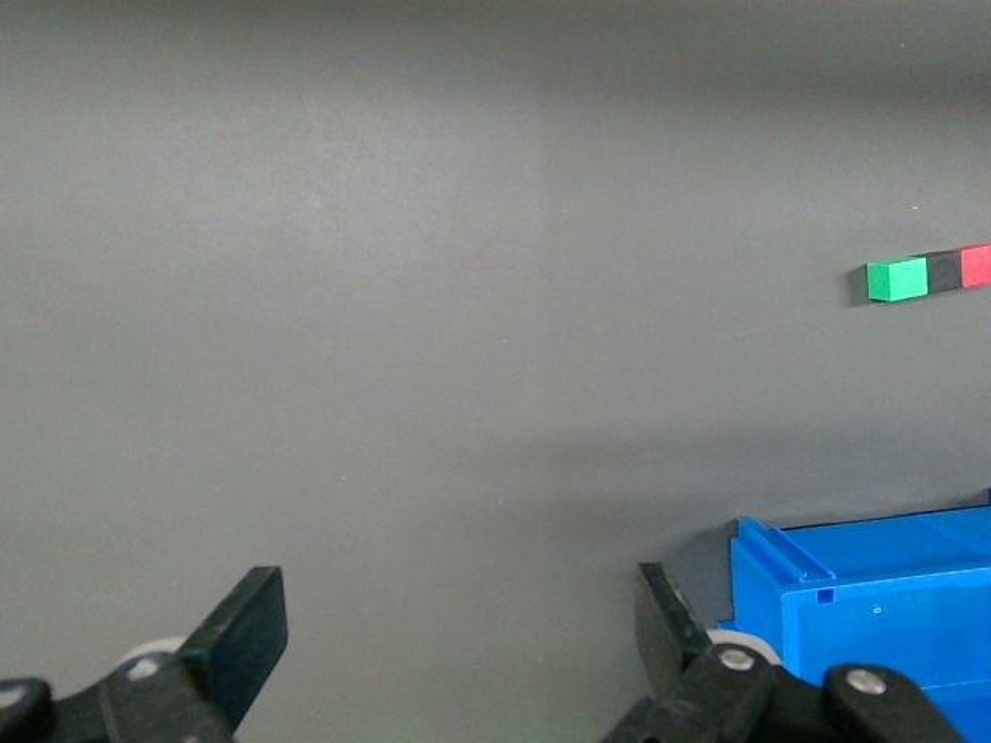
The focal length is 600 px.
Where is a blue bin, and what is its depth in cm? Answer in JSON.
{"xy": [889, 579], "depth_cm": 47.3}
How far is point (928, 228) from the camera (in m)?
0.584
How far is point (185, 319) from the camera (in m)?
0.574
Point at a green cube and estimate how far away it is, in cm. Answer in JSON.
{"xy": [895, 279], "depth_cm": 55.2}
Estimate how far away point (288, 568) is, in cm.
61.6
